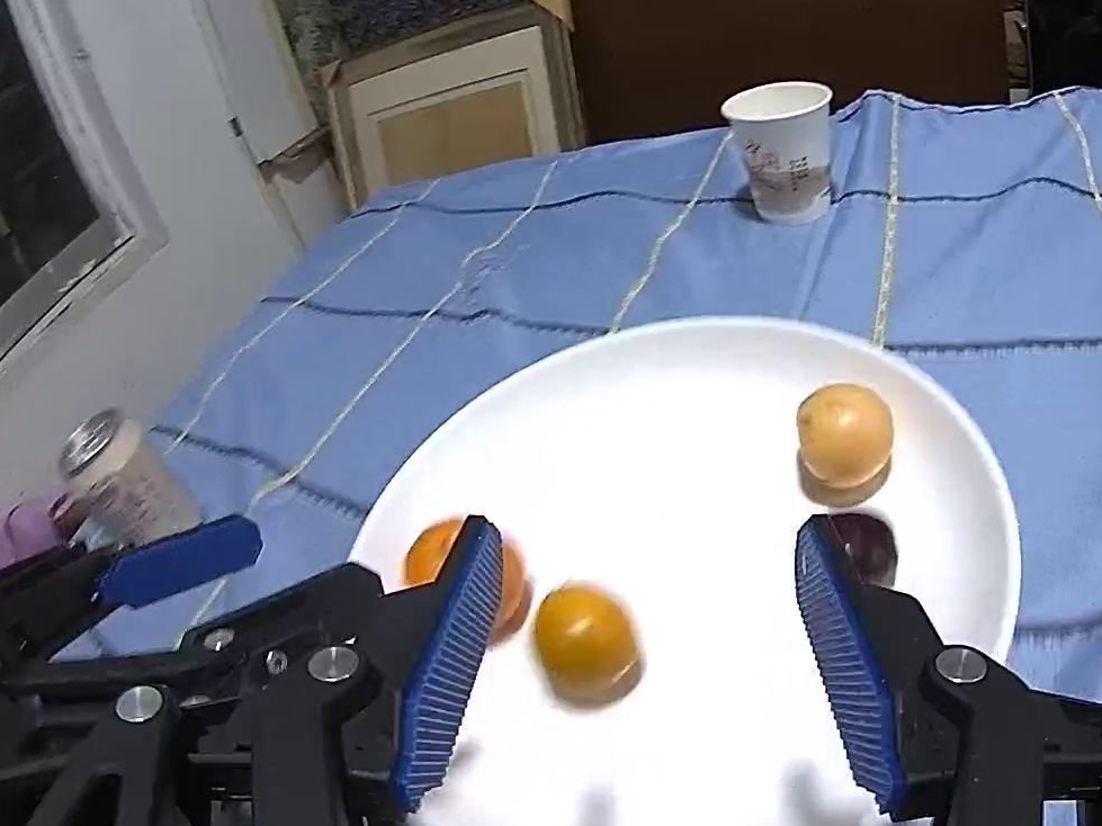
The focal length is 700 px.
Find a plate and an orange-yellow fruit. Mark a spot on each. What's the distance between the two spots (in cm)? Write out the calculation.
Plate: pixel (637, 465), depth ≈ 30.9 cm
Orange-yellow fruit: pixel (844, 424), depth ≈ 24.9 cm
Difference in the image plane ≈ 8.1 cm
Depth difference = 30.9 − 24.9 = 6.0 cm
Total distance = √(difference in the image plane² + depth difference²) = √(8.1² + 6.0²) = 10.1 cm
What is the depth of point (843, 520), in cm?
22.9
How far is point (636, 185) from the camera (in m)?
0.562
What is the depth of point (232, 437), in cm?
41.4
